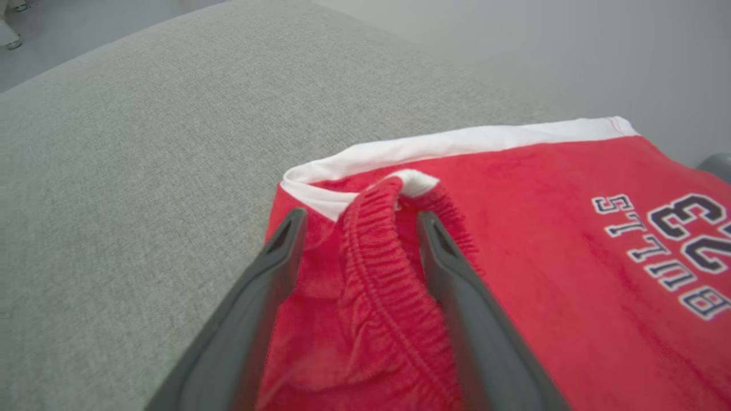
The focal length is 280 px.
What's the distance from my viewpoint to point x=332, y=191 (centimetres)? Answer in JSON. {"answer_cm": 13.7}
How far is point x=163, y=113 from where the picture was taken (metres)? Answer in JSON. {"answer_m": 0.189}
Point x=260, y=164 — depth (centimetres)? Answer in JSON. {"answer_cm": 16.1}
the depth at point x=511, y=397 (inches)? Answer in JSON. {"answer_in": 2.1}
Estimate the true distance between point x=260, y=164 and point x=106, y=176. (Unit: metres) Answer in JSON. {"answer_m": 0.088}
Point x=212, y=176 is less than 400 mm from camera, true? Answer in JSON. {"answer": true}
